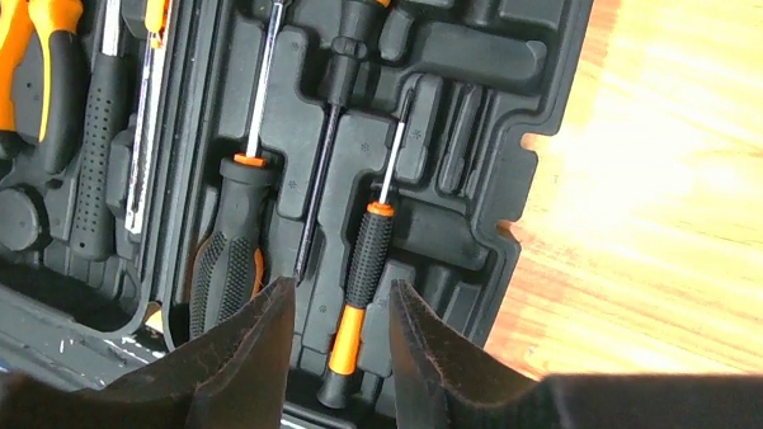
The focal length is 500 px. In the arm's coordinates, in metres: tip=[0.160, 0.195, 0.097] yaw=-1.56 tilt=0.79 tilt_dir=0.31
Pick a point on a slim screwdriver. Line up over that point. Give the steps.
Slim screwdriver: at (367, 265)
Where the gripper would land: (387, 257)
Offset right in the image ≈ -0.008 m
Offset up in the image ≈ -0.004 m
Image right, in the arm's axes = (cos(yaw), sin(yaw)) = (cos(-1.56), sin(-1.56)) = (0.011, -1.000)
Image up, in the arm's axes = (-sin(yaw), cos(yaw)) = (1.000, 0.011)
Move = offset right · image right + offset up · image up = -0.008 · (0.011, -1.000) + (-0.004) · (1.000, 0.011) = (-0.004, 0.008) m
Target = tip + move = (0.160, 0.195) + (-0.004, 0.008) = (0.156, 0.203) m
Distance to move = √((-0.004)² + 0.008²) = 0.009 m
Lined up already (within 0.02 m)? 0.009 < 0.02, so yes
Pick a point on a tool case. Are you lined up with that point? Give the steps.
Tool case: at (488, 15)
Where the gripper would land: (387, 257)
Offset right in the image ≈ 0.038 m
Offset up in the image ≈ 0.095 m
Image right, in the arm's axes = (cos(yaw), sin(yaw)) = (cos(-1.56), sin(-1.56)) = (0.011, -1.000)
Image up, in the arm's axes = (-sin(yaw), cos(yaw)) = (1.000, 0.011)
Move = offset right · image right + offset up · image up = 0.038 · (0.011, -1.000) + 0.095 · (1.000, 0.011) = (0.095, -0.037) m
Target = tip + move = (0.160, 0.195) + (0.095, -0.037) = (0.255, 0.158) m
Distance to move = √(0.095² + (-0.037)²) = 0.102 m
Lined up (within 0.02 m)? 0.102 ≥ 0.02, so no
